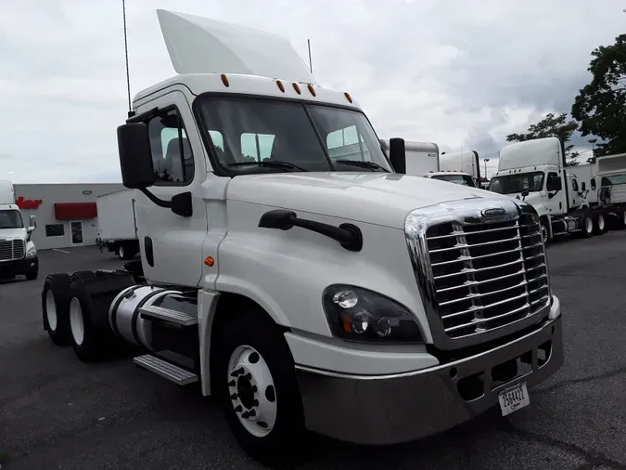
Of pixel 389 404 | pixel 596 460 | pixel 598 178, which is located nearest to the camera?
pixel 389 404

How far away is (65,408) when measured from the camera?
5.09m

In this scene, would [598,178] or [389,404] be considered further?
[598,178]

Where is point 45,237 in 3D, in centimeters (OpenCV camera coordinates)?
(-1933, 17, 4078)

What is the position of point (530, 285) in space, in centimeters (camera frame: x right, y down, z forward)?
(143, 33, 369)

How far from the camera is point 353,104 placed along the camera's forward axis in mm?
5301

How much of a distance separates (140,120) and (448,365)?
11.6 feet

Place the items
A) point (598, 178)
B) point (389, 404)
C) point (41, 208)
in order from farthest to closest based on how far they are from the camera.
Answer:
point (41, 208)
point (598, 178)
point (389, 404)

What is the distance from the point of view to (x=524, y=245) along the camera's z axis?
12.0ft

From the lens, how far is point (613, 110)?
40156mm

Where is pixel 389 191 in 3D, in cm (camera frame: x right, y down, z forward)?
(49, -27, 356)

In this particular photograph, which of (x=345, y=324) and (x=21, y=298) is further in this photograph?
(x=21, y=298)

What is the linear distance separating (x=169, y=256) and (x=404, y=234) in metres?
2.36

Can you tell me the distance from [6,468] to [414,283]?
3133 millimetres

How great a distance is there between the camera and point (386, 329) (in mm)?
3025

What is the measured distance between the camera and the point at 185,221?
454 centimetres

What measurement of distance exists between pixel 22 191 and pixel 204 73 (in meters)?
40.7

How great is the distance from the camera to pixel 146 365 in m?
4.65

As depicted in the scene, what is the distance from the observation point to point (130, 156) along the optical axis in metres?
4.09

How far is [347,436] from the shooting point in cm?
304

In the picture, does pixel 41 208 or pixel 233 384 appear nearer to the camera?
pixel 233 384

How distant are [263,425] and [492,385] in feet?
4.73

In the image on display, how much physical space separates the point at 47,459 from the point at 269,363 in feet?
6.32
